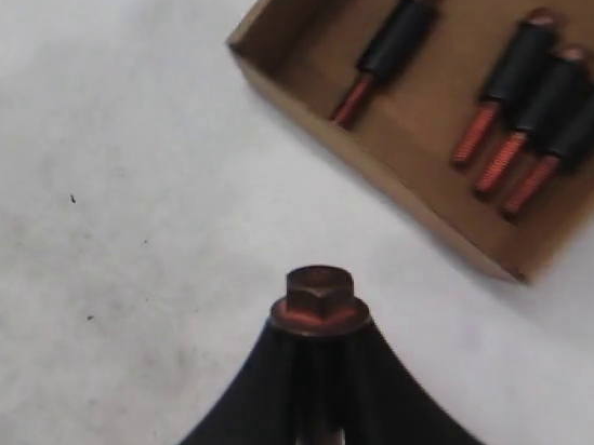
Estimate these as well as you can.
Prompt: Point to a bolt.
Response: column 320, row 297

